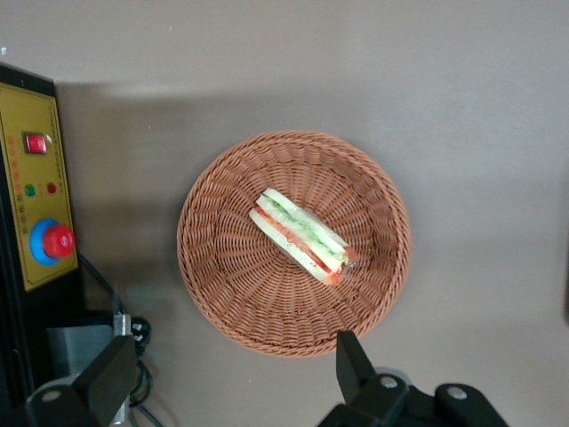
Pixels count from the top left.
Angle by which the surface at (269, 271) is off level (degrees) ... 4°
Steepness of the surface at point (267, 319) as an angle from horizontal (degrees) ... 54°
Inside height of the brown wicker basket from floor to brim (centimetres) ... 4.4 centimetres
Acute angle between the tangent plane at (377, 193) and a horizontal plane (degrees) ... 64°
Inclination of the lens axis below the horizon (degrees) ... 81°
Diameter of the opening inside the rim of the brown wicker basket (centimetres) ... 27.7 centimetres
